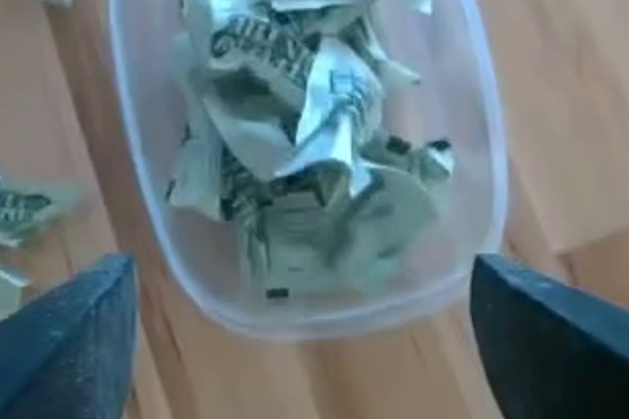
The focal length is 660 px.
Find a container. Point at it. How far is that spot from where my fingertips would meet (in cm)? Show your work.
Where the fingertips would meet: pixel (311, 279), depth ≈ 10.9 cm
Container: pixel (464, 205), depth ≈ 21.5 cm
Ahead = object depth - fingertip depth = 21.5 - 10.9 = 10.6 cm
Right of the fingertips ≈ 6.0 cm
Down from the fingertips ≈ -0.6 cm
Total distance = √(ahead² + right² + down²) = √(10.6² + 6.0² + (-0.6)²) = 12.2 cm
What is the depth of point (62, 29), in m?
0.232
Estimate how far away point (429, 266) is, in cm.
21.2
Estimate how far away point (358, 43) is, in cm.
21.1
